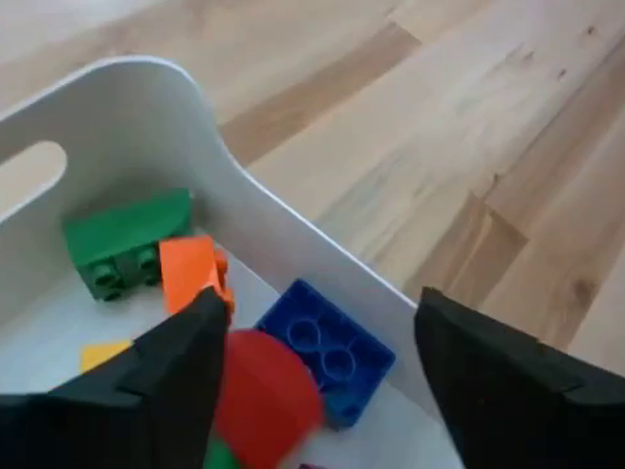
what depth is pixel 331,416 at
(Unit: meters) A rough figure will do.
0.15 meters

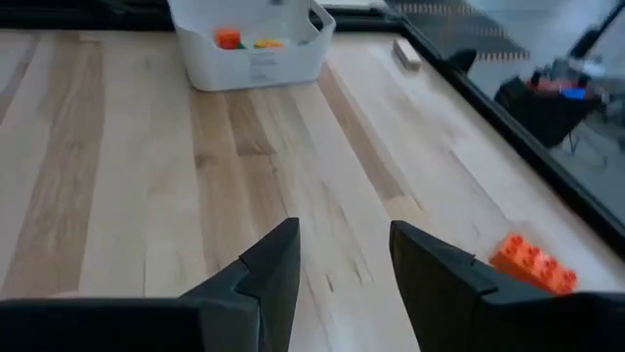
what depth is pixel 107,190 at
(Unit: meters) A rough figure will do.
0.28 meters

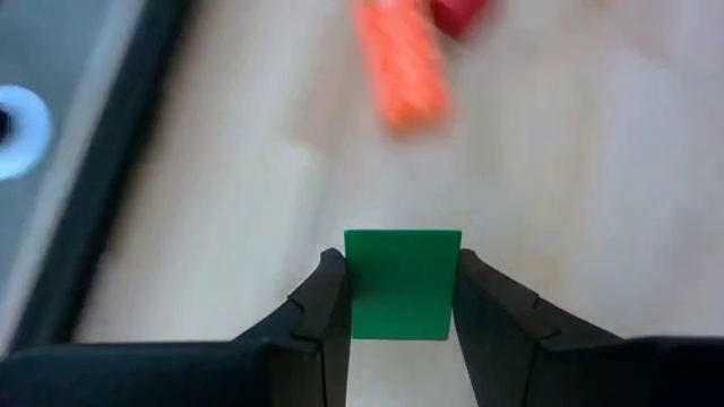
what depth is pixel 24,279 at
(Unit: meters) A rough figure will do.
0.18 meters

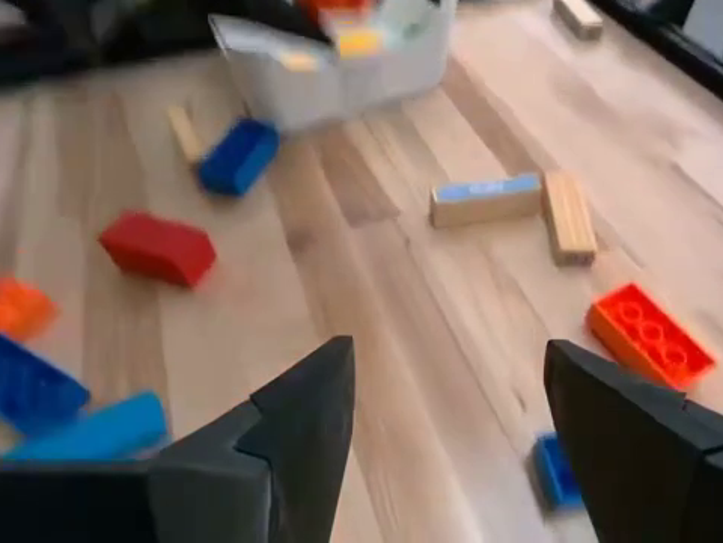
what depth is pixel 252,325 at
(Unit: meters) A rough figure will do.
0.31 meters

